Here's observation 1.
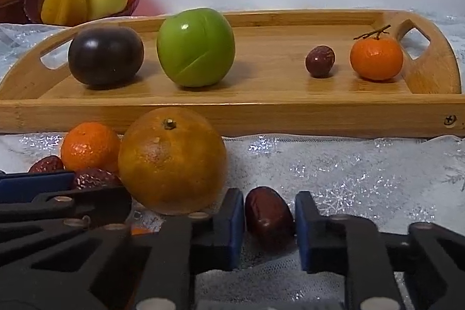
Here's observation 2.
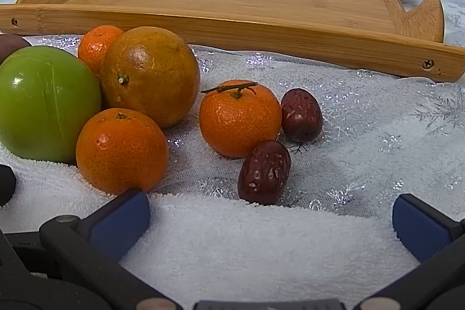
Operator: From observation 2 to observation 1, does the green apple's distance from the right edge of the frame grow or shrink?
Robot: Shrink.
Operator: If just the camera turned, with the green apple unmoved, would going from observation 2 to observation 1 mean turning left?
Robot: Yes.
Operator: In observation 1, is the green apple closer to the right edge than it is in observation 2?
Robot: Yes.
